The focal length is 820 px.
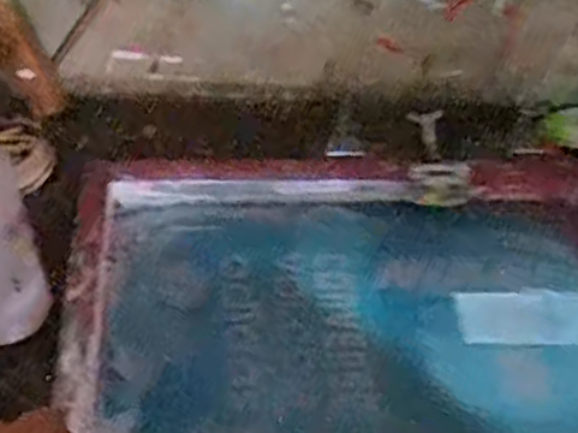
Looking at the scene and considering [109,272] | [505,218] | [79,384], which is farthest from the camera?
[505,218]

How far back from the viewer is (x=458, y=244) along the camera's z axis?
860 millimetres

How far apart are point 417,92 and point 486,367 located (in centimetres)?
31.0

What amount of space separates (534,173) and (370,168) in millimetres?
168

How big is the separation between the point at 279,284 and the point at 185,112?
9.85 inches

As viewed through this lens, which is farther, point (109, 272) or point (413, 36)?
point (413, 36)

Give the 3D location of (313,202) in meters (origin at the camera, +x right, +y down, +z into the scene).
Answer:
(0.025, -0.015, 0.874)

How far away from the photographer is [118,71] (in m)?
0.92

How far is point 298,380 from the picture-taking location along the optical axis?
29.63 inches

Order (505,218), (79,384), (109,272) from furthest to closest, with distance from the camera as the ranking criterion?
(505,218) → (109,272) → (79,384)

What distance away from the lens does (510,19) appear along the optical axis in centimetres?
90.2

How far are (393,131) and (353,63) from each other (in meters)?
0.09

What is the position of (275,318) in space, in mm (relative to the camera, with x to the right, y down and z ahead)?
(-13, 98, 796)

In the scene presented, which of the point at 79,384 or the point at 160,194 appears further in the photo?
the point at 160,194

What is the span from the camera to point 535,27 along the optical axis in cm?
91.9

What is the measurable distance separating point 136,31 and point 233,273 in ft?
0.94

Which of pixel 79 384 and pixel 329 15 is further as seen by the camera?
pixel 329 15

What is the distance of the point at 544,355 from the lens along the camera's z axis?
2.611ft

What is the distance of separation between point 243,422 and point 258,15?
41.8 cm

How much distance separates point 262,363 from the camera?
76.3 cm

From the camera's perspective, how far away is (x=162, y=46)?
89.7 cm

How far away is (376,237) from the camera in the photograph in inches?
33.86

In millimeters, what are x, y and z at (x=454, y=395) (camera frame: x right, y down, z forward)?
(148, 160, 757)
